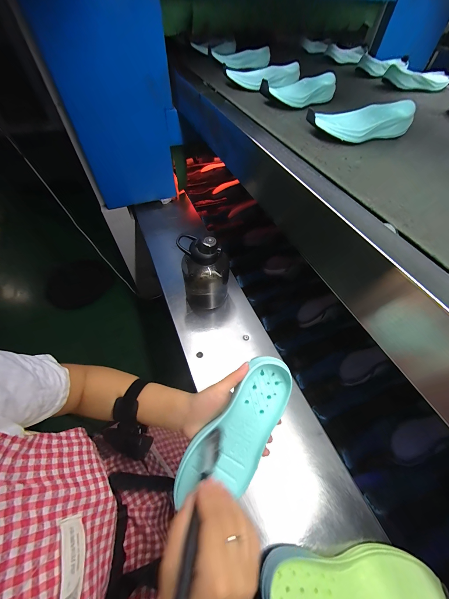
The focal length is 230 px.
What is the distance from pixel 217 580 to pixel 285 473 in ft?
1.220

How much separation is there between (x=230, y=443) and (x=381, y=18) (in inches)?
56.01

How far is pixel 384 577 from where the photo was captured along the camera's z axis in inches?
14.25

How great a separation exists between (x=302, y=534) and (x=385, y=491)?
0.739 ft

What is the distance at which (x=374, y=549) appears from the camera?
389mm

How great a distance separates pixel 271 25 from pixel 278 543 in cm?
152.6

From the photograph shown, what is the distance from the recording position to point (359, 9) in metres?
0.811

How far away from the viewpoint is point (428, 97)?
67.7cm

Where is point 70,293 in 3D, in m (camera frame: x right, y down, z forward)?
(-1.253, -0.049, 1.868)

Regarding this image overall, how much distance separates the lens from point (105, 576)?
0.224 metres

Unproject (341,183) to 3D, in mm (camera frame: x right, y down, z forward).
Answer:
(172, -171, 333)

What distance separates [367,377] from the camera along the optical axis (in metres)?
0.597

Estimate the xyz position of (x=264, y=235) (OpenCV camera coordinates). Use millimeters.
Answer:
(162, -261, 924)

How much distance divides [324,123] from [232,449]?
551mm

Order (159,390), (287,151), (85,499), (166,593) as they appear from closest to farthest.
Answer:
(166,593) → (85,499) → (159,390) → (287,151)

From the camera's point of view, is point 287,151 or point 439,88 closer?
point 287,151

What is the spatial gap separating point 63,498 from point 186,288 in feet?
1.719

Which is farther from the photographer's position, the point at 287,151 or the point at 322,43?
the point at 322,43

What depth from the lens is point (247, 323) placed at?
66.5 centimetres

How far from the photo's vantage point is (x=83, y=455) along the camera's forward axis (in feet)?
0.809

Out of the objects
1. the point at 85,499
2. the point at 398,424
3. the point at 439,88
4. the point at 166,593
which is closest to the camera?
the point at 166,593

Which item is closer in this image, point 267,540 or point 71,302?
point 267,540

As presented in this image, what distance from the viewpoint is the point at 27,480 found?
0.189 metres
